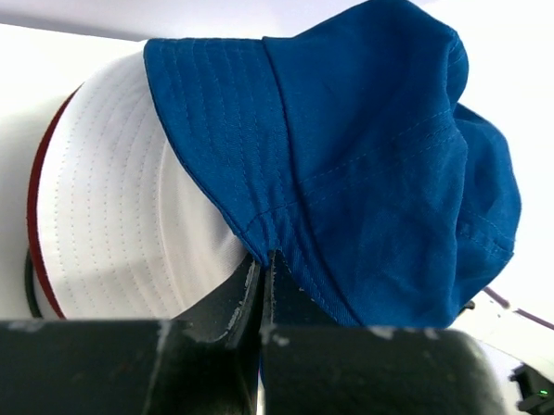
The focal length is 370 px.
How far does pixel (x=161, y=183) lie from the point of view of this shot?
15.0 cm
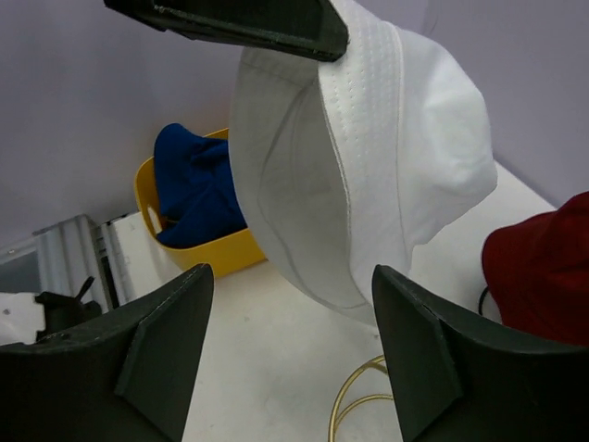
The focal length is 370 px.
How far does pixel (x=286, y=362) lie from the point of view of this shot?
49.7 cm
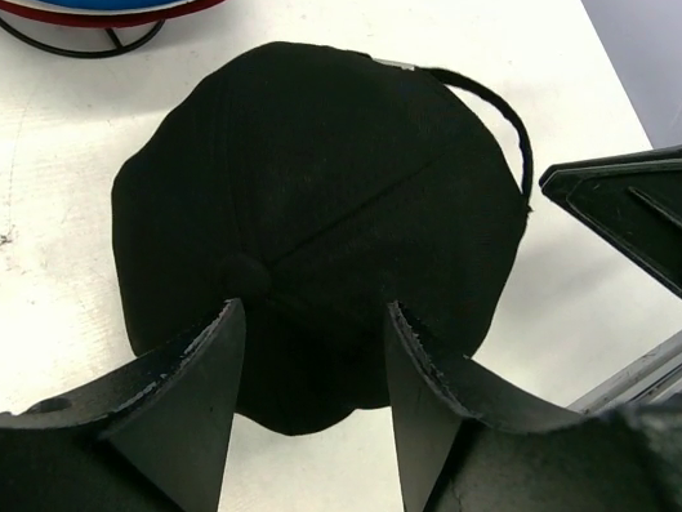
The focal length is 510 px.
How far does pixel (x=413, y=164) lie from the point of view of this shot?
16.3 cm
